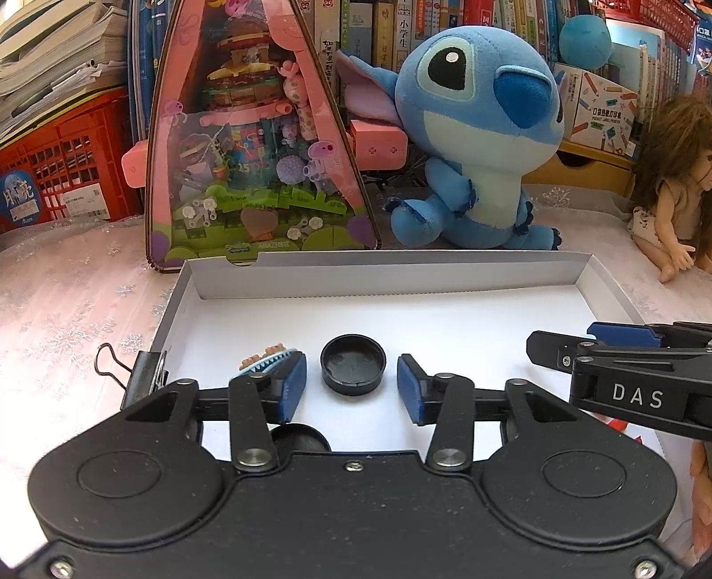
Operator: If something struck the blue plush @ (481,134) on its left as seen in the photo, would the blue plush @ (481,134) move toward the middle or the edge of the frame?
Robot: the edge
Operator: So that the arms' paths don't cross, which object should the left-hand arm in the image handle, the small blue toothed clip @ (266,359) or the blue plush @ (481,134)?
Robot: the small blue toothed clip
